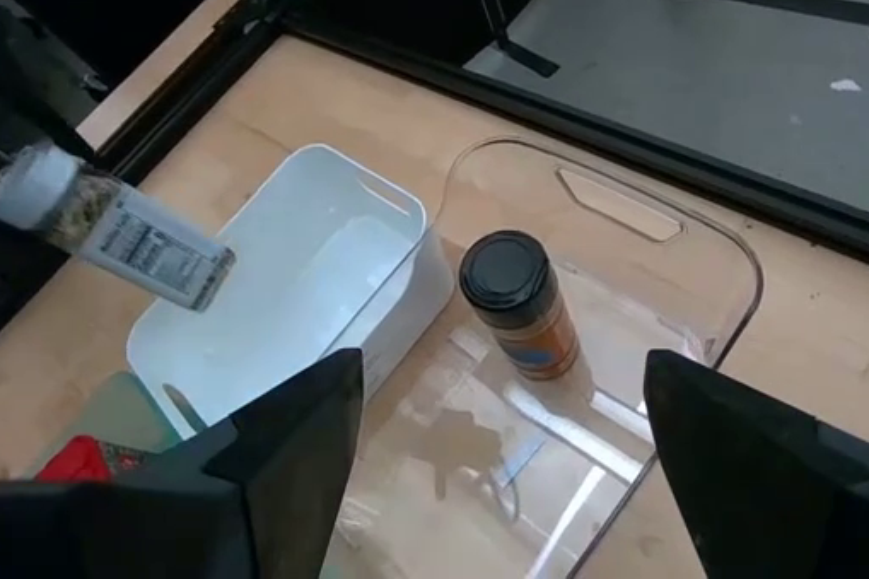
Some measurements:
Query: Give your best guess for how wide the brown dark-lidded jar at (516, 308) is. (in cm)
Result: approx. 4.0cm
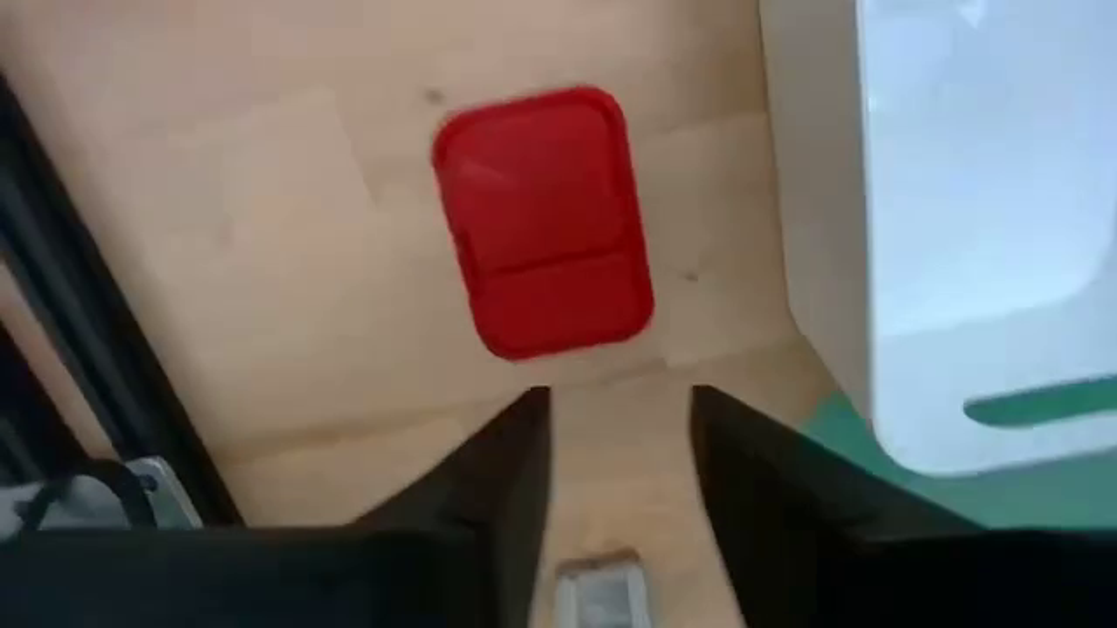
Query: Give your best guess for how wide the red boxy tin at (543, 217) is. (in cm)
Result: approx. 4.8cm
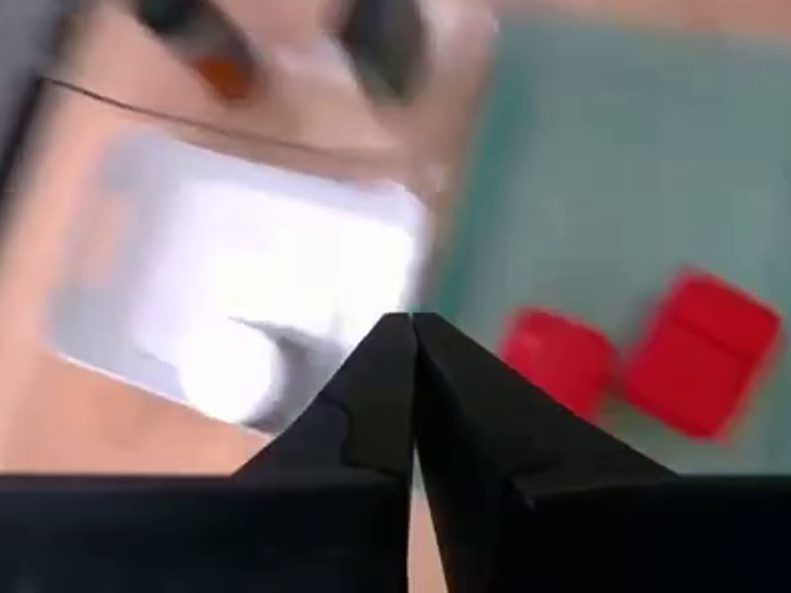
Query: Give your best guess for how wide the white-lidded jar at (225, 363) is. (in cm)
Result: approx. 4.9cm
